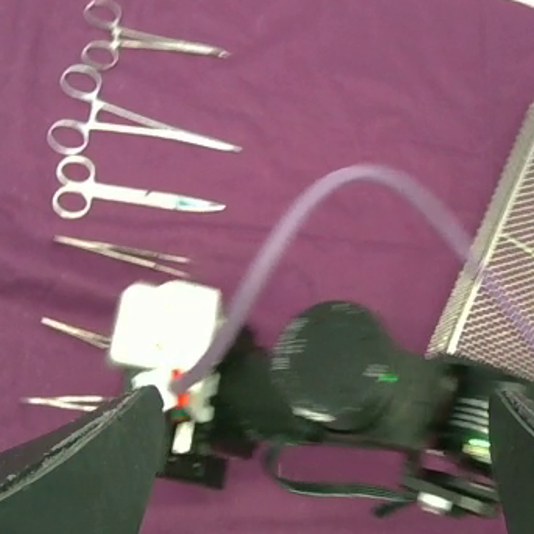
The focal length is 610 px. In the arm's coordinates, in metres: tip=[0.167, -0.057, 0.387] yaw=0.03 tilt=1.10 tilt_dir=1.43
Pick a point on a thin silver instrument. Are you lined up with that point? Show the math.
Thin silver instrument: pixel (80, 189)
Where the gripper would land if lowered straight down: (203, 428)
Error right in the image ≈ -0.109 m
Error up in the image ≈ 0.191 m
Image right, in the arm's axes = (cos(yaw), sin(yaw)) = (cos(0.03), sin(0.03)) = (1.000, 0.030)
Image up, in the arm's axes = (-sin(yaw), cos(yaw)) = (-0.030, 1.000)
Move = error right × image right + error up × image up = -0.109 × (1.000, 0.030) + 0.191 × (-0.030, 1.000) = (-0.115, 0.188) m
Goal = tip + move = (0.167, -0.057) + (-0.115, 0.188) = (0.052, 0.131) m
Distance to move = √((-0.115)² + 0.188²) = 0.220 m
Lined up (within 0.02 m)? 0.220 ≥ 0.02, so no
